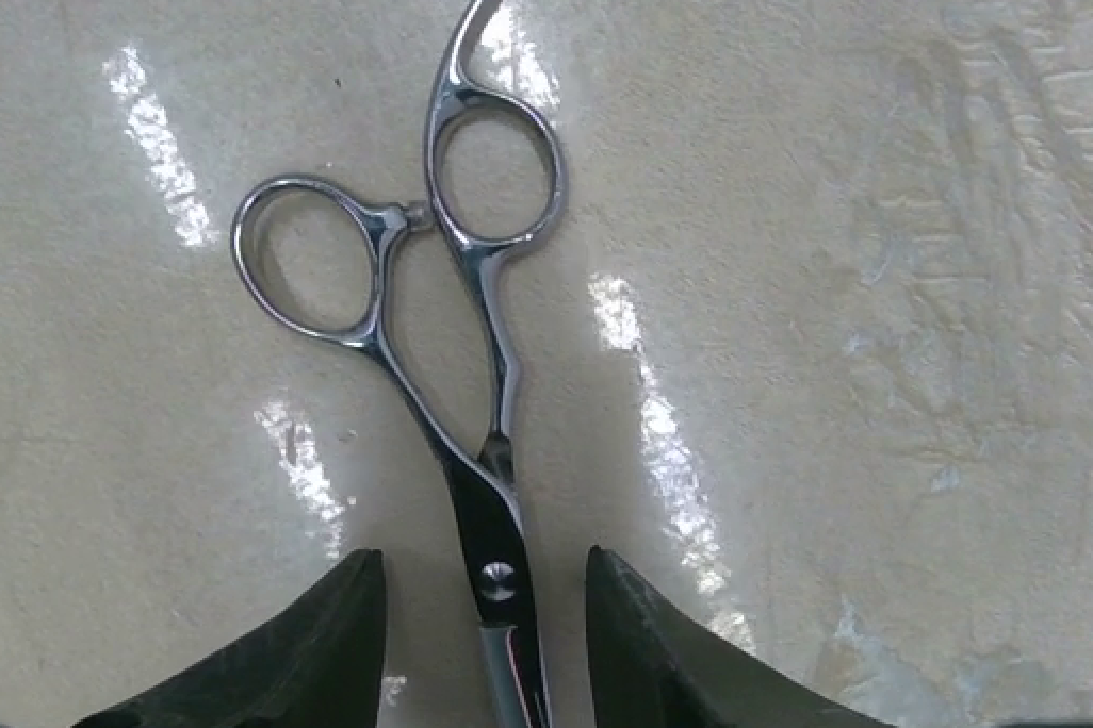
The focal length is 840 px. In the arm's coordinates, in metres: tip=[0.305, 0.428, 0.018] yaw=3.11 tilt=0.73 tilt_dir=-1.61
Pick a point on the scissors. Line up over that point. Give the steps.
Scissors: pixel (482, 486)
Going straight down, the gripper lands at: (484, 565)
Error right in the picture ≈ 0.000 m
Error up in the picture ≈ 0.014 m
Picture right, in the arm's axes = (cos(yaw), sin(yaw)) = (cos(3.11), sin(3.11)) = (-1.000, 0.032)
Picture up, in the arm's axes = (-sin(yaw), cos(yaw)) = (-0.032, -1.000)
Move = error right × picture right + error up × picture up = 0.000 × (-1.000, 0.032) + 0.014 × (-0.032, -1.000) = (0.000, -0.014) m
Goal = tip + move = (0.305, 0.428) + (0.000, -0.014) = (0.305, 0.414) m
Distance to move = √(0.000² + (-0.014)²) = 0.014 m
Lined up before moving (within 0.02 m)? 0.014 < 0.02, so yes
